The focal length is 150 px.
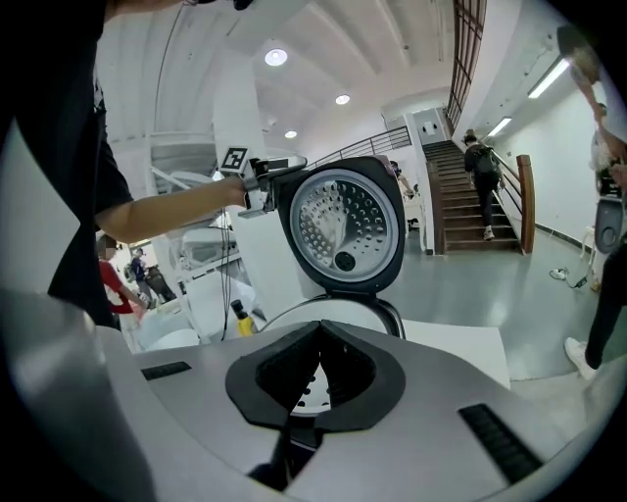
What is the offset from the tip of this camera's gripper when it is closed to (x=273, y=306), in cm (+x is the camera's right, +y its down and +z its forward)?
(-30.4, 31.7, 80.2)

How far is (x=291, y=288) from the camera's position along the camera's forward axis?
0.983m

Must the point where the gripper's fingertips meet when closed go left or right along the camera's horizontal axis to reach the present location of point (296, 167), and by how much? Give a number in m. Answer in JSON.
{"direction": "left", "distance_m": 0.044}

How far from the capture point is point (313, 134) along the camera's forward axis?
19.824 ft

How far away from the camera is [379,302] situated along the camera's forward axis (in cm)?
29.2

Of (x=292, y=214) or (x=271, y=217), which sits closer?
(x=292, y=214)

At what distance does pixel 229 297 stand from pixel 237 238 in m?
0.697

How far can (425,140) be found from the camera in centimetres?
425.5

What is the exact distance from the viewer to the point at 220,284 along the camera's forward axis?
1566 millimetres

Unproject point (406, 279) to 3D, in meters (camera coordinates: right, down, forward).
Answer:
(0.991, 0.353, 1.582)

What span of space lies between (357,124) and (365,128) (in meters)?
0.457

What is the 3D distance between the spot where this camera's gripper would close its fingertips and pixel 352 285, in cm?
22.5

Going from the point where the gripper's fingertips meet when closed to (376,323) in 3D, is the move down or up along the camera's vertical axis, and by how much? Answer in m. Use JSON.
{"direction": "down", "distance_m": 0.074}

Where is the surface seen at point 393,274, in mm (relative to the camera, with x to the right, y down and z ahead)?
(133, 45, 257)

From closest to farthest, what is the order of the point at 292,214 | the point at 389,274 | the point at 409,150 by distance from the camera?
the point at 389,274
the point at 292,214
the point at 409,150

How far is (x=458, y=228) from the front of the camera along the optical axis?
183.8 cm

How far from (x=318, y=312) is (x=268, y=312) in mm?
775

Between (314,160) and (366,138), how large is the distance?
8.674ft

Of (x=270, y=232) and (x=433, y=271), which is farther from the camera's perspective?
(x=433, y=271)

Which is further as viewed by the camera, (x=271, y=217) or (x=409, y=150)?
(x=409, y=150)

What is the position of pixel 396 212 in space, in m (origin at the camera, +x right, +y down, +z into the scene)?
(0.117, -0.059, 0.213)

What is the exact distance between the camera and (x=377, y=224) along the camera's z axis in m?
0.246

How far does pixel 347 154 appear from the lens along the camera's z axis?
5.773 m

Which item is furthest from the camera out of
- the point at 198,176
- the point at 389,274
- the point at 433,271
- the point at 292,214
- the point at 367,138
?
the point at 367,138

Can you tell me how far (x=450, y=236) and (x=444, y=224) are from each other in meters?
0.441

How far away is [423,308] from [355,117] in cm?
723.7

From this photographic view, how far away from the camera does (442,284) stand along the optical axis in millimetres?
1260
